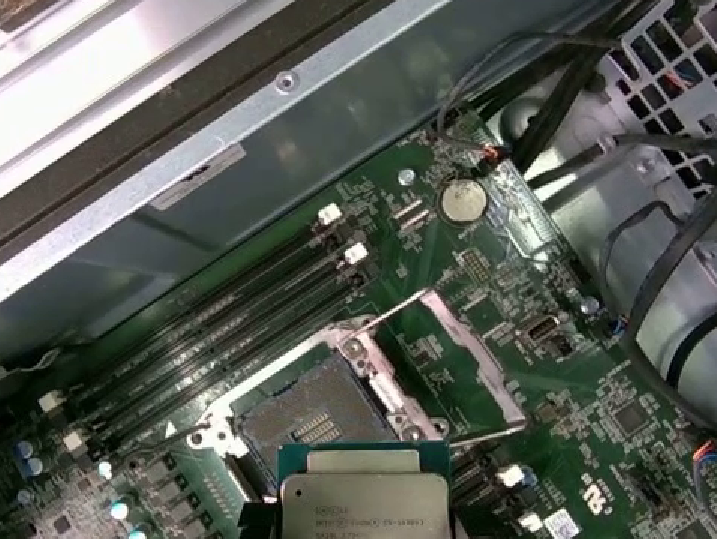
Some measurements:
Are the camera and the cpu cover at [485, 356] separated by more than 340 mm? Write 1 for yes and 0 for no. 0
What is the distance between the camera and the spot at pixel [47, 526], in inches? It's about 10.4 in away.
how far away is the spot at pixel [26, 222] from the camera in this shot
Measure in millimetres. I'd say 122 mm.
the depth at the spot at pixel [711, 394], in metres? Close to 0.286 m.
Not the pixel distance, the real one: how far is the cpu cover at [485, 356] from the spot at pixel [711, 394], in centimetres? ~11.4 cm
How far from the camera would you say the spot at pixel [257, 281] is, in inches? Roughly 10.6 in from the viewpoint.
